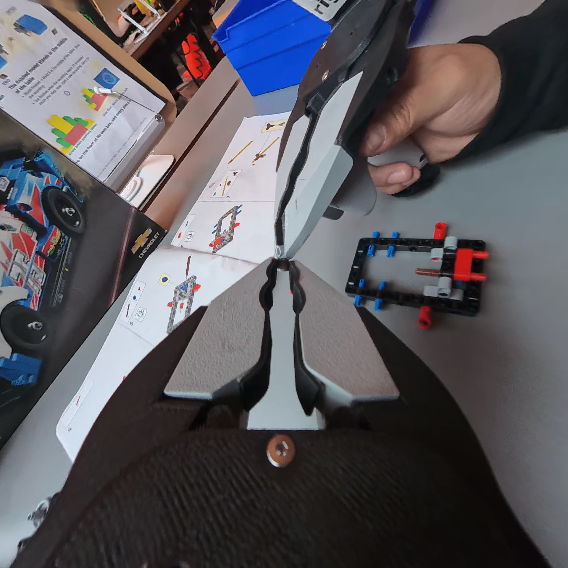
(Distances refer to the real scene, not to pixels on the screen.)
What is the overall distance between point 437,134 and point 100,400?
1.358 ft

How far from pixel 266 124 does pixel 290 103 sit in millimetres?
58

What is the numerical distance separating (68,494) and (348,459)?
0.183 ft

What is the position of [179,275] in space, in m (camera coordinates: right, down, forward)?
(-0.129, -0.011, 0.296)

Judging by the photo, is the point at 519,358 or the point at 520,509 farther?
the point at 519,358

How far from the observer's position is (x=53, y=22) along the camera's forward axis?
35.6 centimetres

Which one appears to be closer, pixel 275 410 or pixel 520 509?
pixel 520 509

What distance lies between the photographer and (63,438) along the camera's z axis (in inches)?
10.73

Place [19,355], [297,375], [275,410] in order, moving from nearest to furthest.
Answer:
[297,375]
[275,410]
[19,355]

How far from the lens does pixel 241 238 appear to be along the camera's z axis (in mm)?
287

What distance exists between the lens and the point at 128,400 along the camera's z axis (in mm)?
62

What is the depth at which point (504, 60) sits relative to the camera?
14.4 centimetres

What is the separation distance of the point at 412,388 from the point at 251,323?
0.177ft

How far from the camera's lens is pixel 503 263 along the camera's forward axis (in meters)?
0.167

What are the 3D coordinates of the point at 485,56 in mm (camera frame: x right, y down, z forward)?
(121, -137, 143)

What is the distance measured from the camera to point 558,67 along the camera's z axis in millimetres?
146

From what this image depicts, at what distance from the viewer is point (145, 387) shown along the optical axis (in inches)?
2.59

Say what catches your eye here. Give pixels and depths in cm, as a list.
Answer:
- blue bin (270, 46): 36.5 cm
- set box (46, 261): 28.5 cm
- open instruction booklet (215, 276): 27.3 cm
- black frame assembly (415, 273): 18.9 cm
